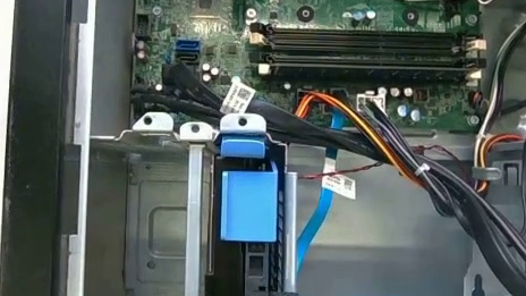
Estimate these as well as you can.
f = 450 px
Q1. I'd like to know the width of the smooth blue plastic latch at column 248, row 210. In millimeters, please. Return JSON.
A1. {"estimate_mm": 21}

Q2. Range to the smooth blue plastic latch at column 248, row 210 (millimeters)? Return JSON.
A2. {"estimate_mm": 169}

